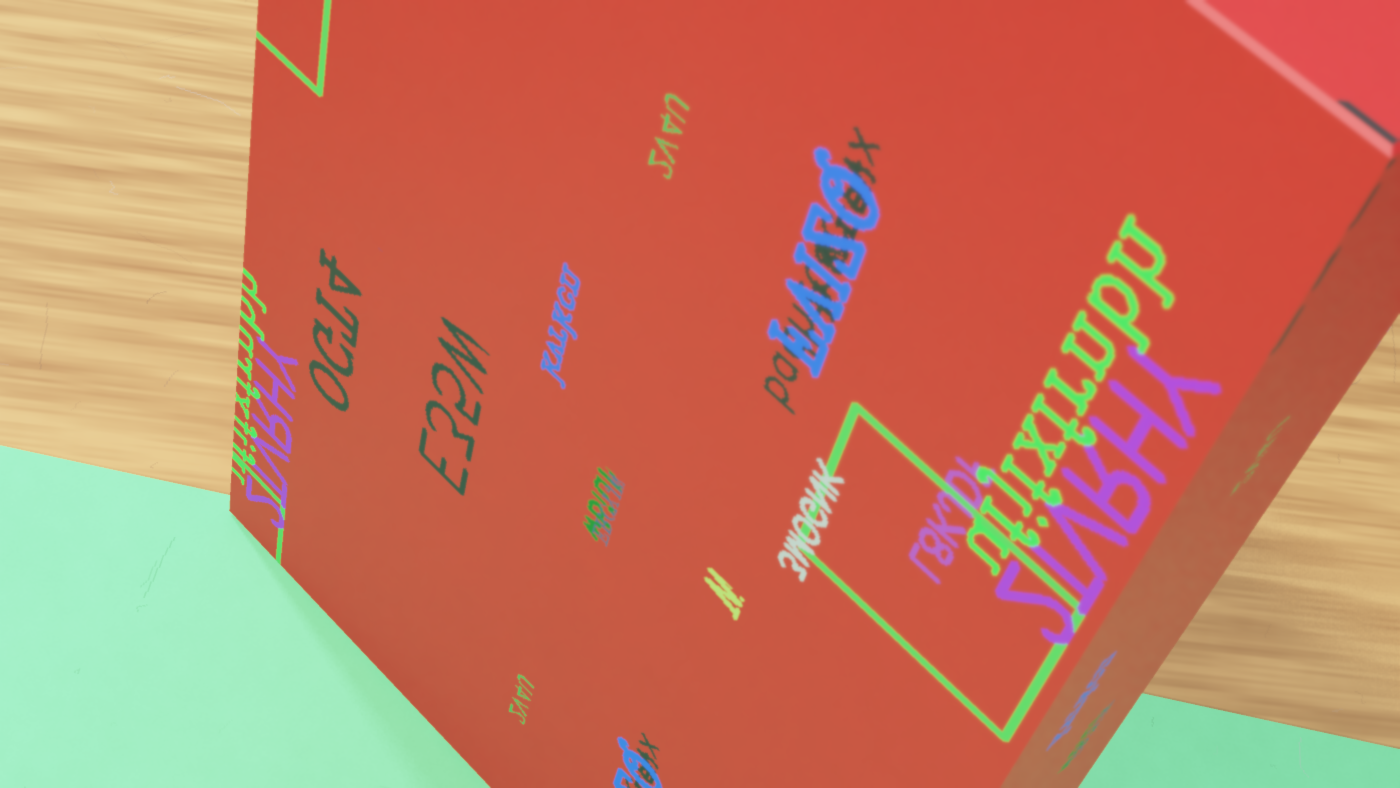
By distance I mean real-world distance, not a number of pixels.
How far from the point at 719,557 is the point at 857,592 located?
0.032 m

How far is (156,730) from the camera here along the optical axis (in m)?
0.481

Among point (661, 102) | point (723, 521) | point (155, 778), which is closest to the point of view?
point (661, 102)

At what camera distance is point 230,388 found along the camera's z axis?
0.540 meters

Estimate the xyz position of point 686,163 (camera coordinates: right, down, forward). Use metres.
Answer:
(-0.002, -0.033, 0.330)

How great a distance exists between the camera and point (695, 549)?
37.9 cm

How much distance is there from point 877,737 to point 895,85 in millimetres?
122

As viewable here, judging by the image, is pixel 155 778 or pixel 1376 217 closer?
pixel 1376 217

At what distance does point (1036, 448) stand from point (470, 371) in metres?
0.133

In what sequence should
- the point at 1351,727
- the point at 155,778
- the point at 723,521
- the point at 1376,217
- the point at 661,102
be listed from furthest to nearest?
the point at 1351,727, the point at 155,778, the point at 723,521, the point at 661,102, the point at 1376,217

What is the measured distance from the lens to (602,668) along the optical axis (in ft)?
1.390

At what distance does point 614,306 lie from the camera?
0.361 meters

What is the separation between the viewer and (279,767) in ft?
1.578

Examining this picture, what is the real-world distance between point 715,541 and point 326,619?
15.9 cm

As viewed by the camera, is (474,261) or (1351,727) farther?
(1351,727)

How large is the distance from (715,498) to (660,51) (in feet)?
0.264

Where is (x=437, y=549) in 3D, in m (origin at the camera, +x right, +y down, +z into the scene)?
(-0.052, 0.031, 0.449)

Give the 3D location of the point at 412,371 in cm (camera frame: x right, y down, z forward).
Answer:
(-5.3, -0.4, 42.1)

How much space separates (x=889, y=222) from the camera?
0.996 ft

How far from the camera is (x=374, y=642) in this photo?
0.494 metres

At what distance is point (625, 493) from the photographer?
0.387 m

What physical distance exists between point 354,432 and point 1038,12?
220mm

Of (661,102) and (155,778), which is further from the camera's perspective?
(155,778)
